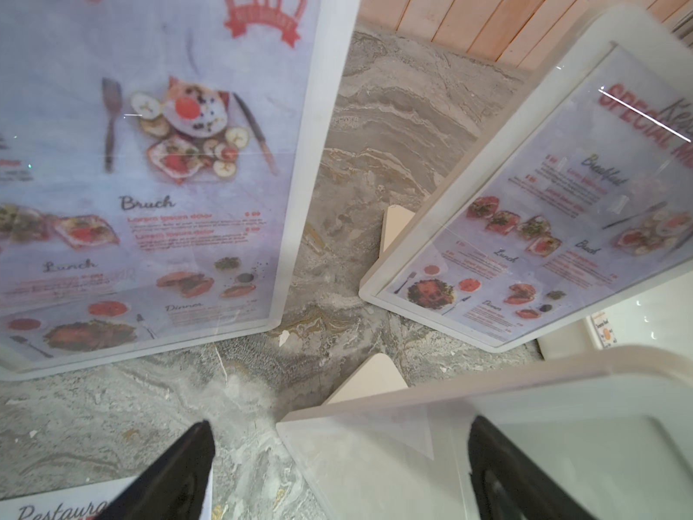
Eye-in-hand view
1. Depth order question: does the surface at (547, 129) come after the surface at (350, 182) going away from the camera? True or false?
False
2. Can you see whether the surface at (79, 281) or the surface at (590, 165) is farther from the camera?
surface at (590, 165)
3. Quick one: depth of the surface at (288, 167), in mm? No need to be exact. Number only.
108
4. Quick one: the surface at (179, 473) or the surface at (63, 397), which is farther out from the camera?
surface at (63, 397)
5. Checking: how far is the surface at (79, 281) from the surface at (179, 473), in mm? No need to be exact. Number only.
96
